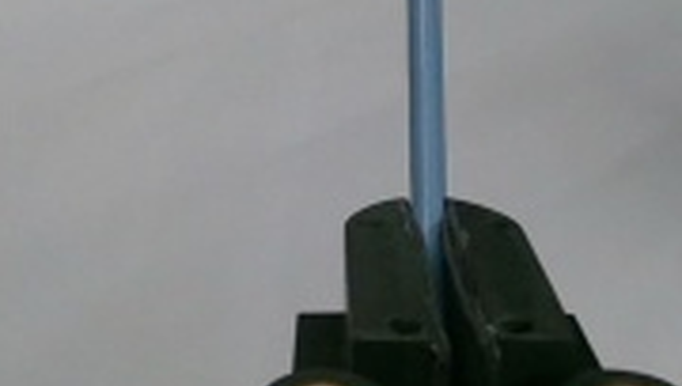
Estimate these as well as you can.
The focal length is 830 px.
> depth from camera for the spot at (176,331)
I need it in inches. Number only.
11
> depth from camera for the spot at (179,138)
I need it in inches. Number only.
14
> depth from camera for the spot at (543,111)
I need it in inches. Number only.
16
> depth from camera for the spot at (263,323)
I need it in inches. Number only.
11
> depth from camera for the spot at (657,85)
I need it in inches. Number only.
17
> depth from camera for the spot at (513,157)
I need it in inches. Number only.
15
